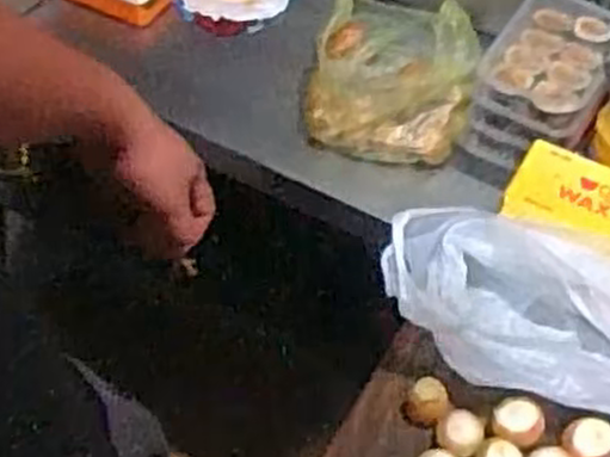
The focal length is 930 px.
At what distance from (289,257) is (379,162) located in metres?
0.15

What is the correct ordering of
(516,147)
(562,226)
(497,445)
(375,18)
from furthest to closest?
(375,18)
(516,147)
(562,226)
(497,445)

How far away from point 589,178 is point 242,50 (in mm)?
466

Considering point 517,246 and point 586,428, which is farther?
point 517,246

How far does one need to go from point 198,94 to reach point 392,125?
246 millimetres

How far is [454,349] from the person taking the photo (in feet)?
2.64

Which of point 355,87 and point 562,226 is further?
point 355,87

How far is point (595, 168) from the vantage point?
3.059 ft

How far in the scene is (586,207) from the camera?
0.91m

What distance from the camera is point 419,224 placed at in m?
0.90

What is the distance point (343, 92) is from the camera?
1.02 m

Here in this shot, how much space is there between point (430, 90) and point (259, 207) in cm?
23.1

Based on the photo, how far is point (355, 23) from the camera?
112.3cm

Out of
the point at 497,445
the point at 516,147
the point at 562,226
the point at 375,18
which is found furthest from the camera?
the point at 375,18

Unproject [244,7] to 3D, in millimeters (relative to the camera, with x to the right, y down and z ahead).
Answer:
(-79, -289, 1203)

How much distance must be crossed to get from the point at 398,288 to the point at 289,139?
1.030 feet

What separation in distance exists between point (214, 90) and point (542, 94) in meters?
0.40

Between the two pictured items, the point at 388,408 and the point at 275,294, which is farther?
the point at 275,294

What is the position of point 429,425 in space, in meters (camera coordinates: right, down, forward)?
(0.106, 0.168, 0.811)

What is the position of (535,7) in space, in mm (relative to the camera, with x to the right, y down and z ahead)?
(253, -242, 1017)

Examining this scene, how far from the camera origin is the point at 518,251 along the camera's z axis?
2.946 ft

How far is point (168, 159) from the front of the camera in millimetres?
730

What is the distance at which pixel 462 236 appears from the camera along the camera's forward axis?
2.969 feet
